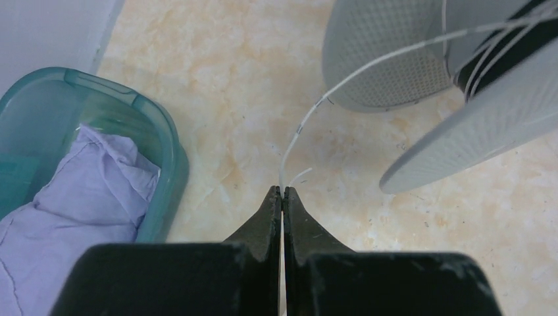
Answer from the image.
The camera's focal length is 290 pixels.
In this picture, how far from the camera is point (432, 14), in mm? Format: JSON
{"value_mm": 128}
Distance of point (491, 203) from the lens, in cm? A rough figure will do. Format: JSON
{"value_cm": 29}
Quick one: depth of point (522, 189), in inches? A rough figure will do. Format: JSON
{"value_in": 11}
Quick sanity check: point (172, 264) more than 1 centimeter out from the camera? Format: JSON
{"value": true}
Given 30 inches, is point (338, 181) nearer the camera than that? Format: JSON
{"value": true}
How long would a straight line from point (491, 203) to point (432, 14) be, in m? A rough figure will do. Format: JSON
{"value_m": 0.25}
